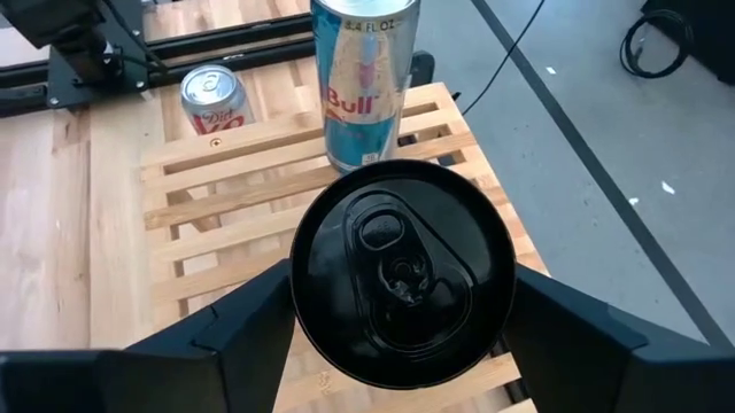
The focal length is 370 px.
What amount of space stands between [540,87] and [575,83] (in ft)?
0.604

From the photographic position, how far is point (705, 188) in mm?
1484

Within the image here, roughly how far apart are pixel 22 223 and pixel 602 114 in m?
1.949

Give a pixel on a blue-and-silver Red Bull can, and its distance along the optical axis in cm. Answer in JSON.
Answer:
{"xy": [366, 79], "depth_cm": 19.0}

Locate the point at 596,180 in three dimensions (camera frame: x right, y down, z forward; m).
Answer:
(0.930, -0.115, 1.479)

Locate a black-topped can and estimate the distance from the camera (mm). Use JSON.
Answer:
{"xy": [401, 270], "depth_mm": 96}

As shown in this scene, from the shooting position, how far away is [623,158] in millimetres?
1535

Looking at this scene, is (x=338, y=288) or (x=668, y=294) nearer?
(x=338, y=288)

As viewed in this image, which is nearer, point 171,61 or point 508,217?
point 508,217

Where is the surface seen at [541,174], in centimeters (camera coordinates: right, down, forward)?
(70.9, -13.8, 148.4)

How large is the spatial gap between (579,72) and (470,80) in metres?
0.545

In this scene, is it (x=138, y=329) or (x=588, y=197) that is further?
(x=588, y=197)

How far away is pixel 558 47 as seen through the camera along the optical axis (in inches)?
72.36

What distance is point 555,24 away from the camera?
1916 mm

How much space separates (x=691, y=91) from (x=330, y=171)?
2198mm

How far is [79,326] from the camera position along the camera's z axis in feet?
1.245

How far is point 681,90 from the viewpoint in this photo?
173.2 centimetres

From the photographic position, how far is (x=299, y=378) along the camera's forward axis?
0.717 feet

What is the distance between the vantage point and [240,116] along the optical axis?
391 millimetres
